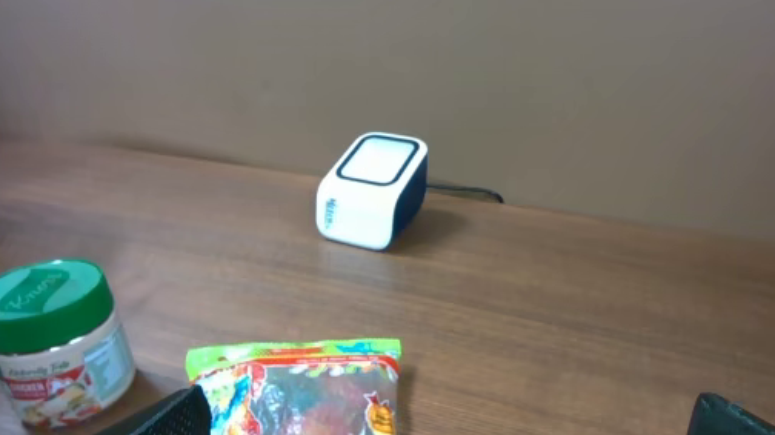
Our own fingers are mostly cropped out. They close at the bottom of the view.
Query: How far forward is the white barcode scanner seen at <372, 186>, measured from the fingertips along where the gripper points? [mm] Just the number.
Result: 405
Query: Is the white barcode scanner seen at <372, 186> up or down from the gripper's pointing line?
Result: down
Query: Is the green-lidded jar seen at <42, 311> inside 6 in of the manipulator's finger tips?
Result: no
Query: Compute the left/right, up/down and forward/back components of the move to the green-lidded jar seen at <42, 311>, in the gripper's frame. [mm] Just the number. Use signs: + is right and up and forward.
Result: -224, -80, 155
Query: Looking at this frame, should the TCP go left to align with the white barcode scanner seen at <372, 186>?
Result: yes
